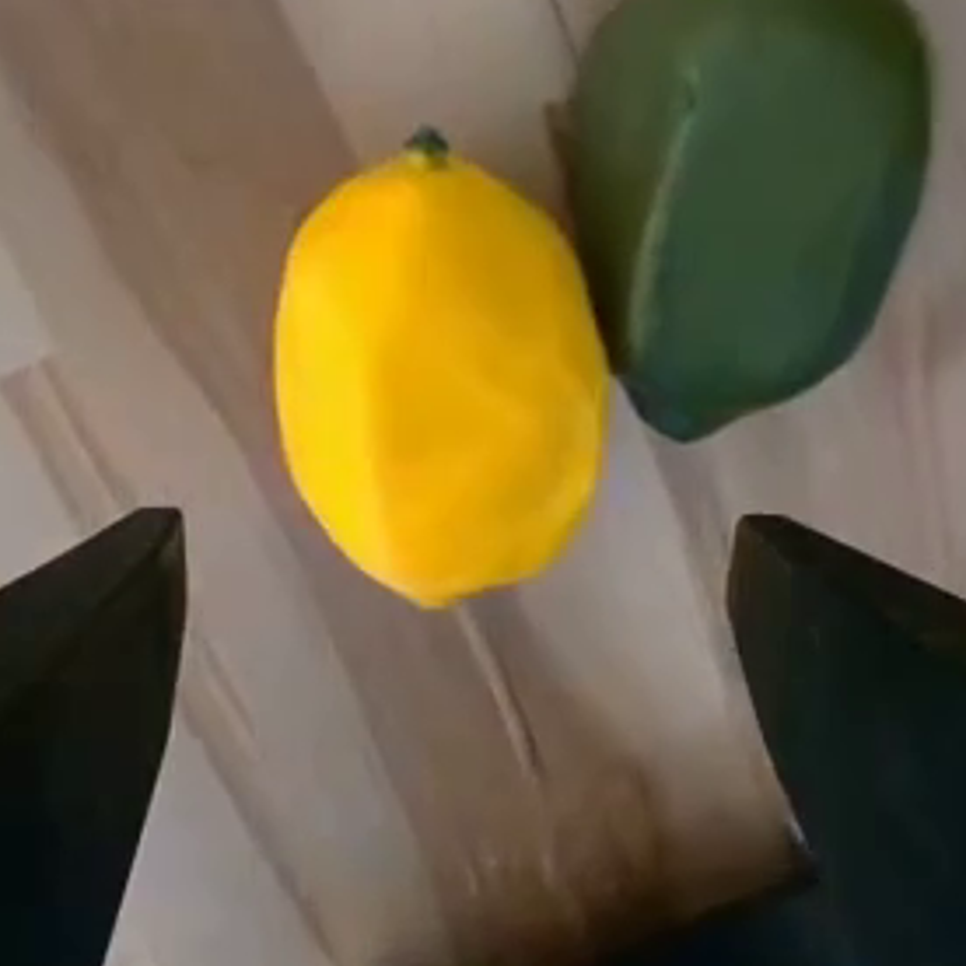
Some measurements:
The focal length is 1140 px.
**Give me the range from the camera to the yellow lemon at 442,379.
a. 152 millimetres b. 96 millimetres**
a

**How much jaw opening does the yellow lemon at 442,379 require?
a. 24 millimetres b. 48 millimetres**
b

**The green fruit at 747,159 is how far from the camera?
a. 150 millimetres b. 96 millimetres c. 367 millimetres d. 234 millimetres**
a

